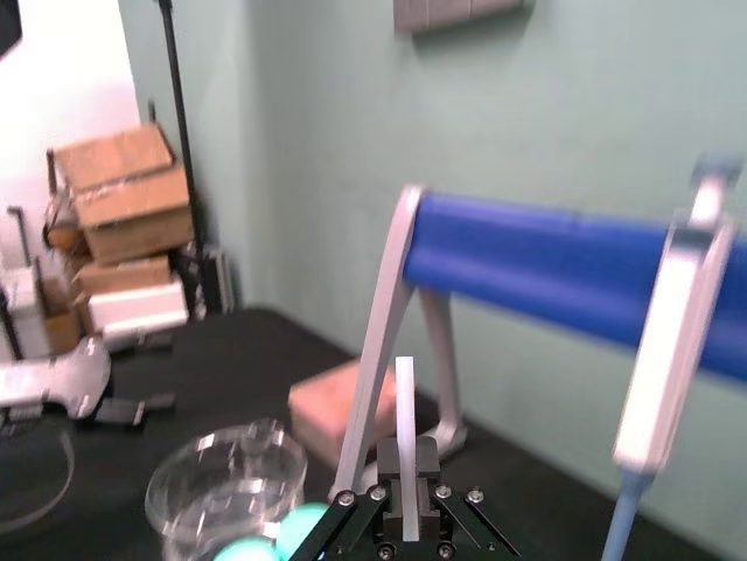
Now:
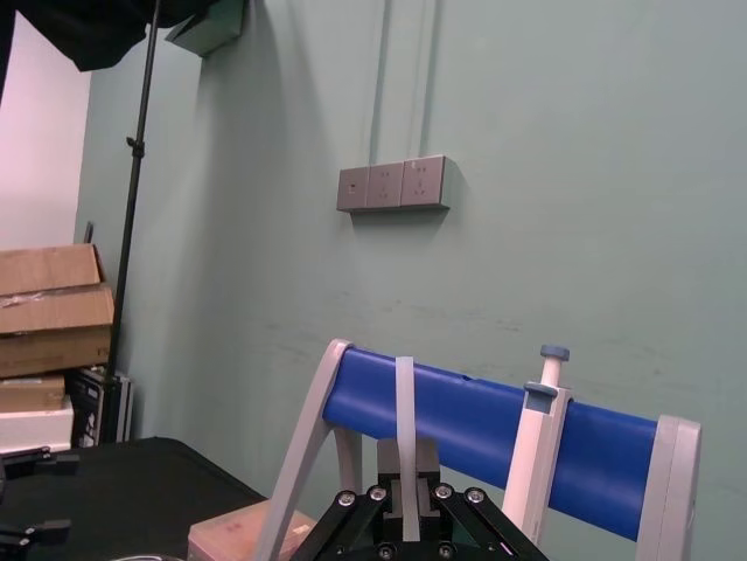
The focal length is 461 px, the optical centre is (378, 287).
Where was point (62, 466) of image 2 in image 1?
[157, 349]
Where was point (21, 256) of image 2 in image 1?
[96, 146]
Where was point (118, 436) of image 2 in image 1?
[224, 304]
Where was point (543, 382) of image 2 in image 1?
[696, 216]
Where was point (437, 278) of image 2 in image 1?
[522, 101]
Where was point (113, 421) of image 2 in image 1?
[215, 291]
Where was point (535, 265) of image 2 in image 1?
[654, 62]
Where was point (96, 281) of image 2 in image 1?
[168, 160]
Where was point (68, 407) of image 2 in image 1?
[176, 282]
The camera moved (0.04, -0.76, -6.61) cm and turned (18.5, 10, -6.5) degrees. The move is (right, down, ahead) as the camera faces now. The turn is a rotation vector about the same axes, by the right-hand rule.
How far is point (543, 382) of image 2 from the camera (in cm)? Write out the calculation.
Same point in image 1: (696, 216)
Lens distortion: small
Corrected for the turn = (696, 216) rotated by (-18.5, -10, 6.5) degrees = (590, 395)
Disparity in x = 590 - 543 = 47 px
Pixels from centre = 590 - 378 = 212 px
Depth = (focal length · move right - pixels from centre · move ahead) / disparity = (461 · 0.04 - 212 · (-6.61)) / 47 = (18.44 - (-1401.32)) / 47 = 1419.76 / 47 = 30.2 cm
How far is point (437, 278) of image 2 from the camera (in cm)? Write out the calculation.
Same point in image 1: (522, 101)
Lens distortion: small
Corrected for the turn = (522, 101) rotated by (-18.5, -10, 6.5) degrees = (440, 274)
Disparity in y = 274 - 278 = -4 px, too small to triangulate
Depth ≈ 83.0 cm
